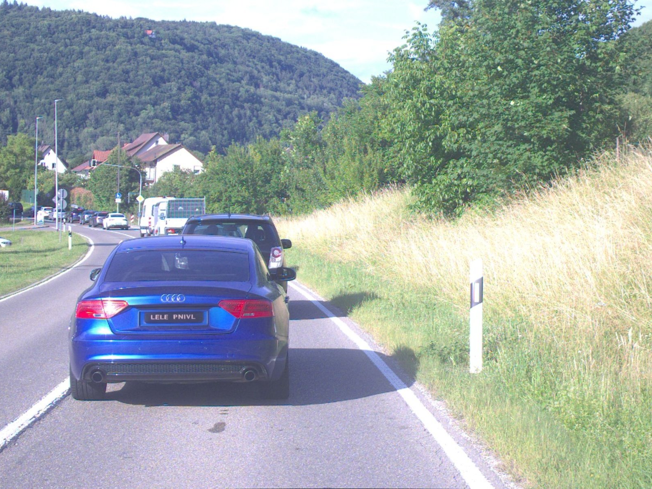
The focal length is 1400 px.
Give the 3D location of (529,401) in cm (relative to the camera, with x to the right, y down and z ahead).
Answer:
(161, 123, 1104)

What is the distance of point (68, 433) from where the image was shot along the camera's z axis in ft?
32.8

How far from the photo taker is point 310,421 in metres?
10.7

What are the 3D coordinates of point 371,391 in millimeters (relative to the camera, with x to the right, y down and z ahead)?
(414, 1319, 12601)

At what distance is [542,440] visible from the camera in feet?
28.4

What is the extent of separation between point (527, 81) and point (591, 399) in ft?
80.3

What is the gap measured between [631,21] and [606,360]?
25300 millimetres

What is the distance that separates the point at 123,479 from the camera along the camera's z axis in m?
8.23

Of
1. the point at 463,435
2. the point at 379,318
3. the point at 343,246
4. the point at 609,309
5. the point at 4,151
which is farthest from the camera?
the point at 4,151

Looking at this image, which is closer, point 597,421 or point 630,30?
point 597,421

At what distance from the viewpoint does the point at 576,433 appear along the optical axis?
9.13 m

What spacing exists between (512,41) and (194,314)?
78.6ft

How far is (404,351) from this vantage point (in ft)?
51.9

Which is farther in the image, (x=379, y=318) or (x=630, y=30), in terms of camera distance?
(x=630, y=30)

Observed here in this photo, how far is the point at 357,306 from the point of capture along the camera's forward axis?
23442 millimetres

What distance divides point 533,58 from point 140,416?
78.1 feet

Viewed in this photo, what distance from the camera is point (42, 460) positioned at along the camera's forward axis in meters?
8.93

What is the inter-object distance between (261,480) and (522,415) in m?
2.89

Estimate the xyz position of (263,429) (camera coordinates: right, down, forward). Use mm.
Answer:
(-454, 1339, 10182)

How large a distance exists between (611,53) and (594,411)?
82.4 ft

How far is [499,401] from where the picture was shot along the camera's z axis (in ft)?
36.9

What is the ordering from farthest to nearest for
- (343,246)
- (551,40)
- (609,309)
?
(343,246) → (551,40) → (609,309)

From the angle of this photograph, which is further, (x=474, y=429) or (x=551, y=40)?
(x=551, y=40)
